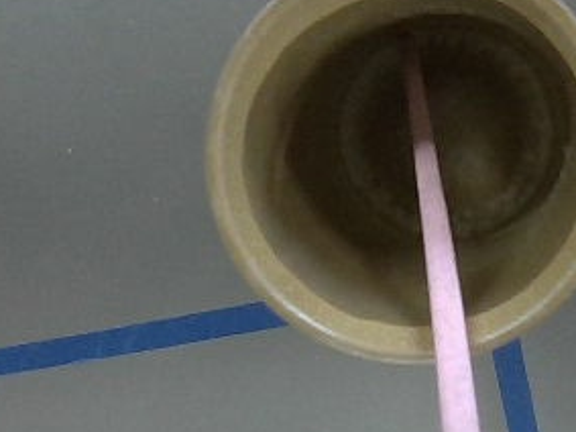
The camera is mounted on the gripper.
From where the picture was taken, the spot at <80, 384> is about 345 mm away.
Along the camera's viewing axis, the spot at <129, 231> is 332 mm out.
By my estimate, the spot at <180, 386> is 336 mm from the camera.
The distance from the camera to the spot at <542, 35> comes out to 180 mm.
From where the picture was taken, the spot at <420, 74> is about 283 mm away.
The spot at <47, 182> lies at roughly 336 mm from the camera.
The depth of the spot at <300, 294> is 191 mm.
